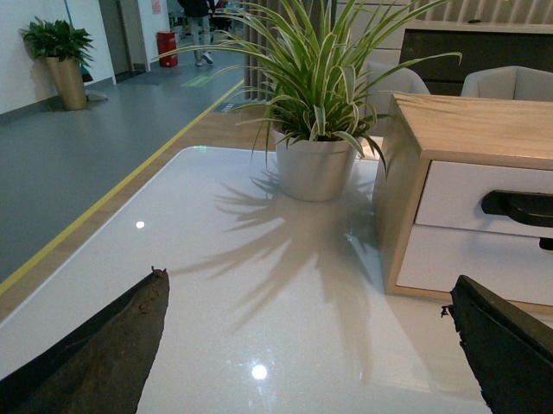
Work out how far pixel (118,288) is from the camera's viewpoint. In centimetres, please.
47.1 cm
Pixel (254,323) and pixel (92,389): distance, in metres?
0.373 m
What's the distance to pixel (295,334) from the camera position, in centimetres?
41.2 cm
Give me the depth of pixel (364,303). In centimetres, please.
45.5 cm
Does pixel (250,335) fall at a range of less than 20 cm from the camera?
No
